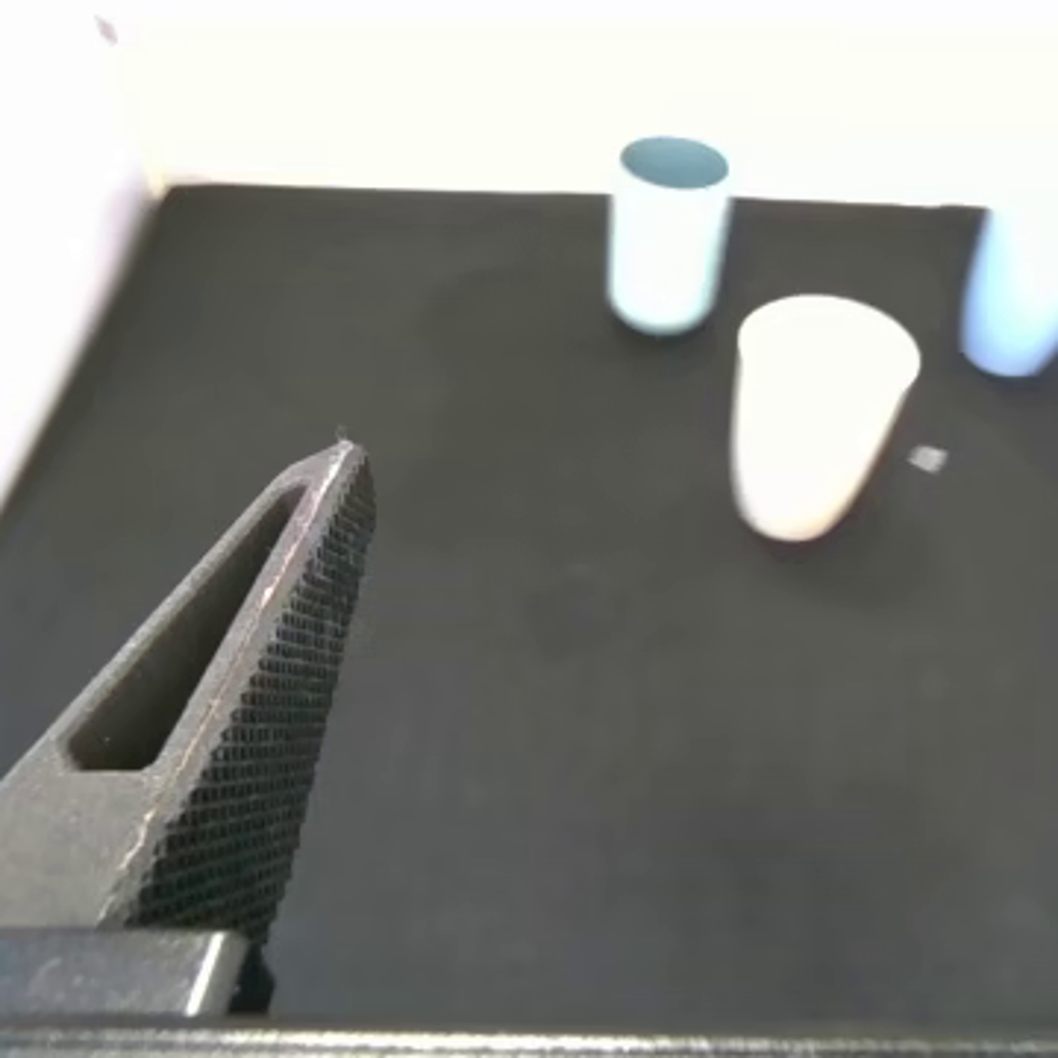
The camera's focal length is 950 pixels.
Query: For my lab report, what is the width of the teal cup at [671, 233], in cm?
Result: 6.7
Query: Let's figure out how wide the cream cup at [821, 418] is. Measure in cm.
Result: 7.4
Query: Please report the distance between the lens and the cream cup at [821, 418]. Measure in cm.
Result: 41.1
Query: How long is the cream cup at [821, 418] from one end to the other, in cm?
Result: 11.6
